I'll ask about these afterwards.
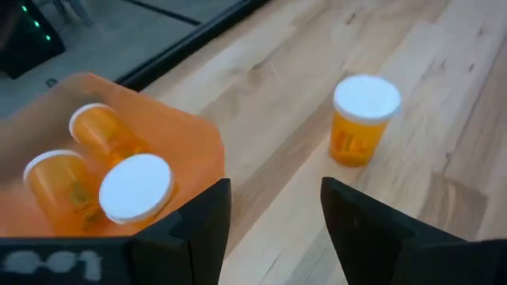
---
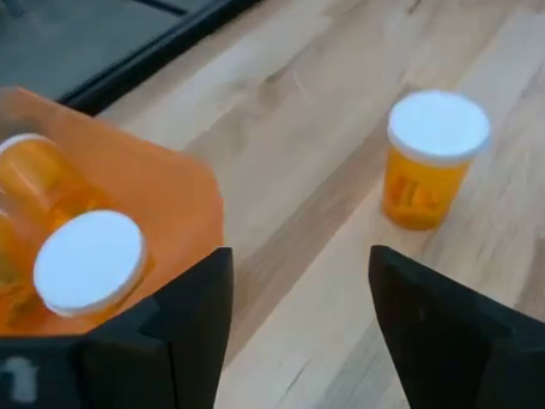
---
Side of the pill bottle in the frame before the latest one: right.
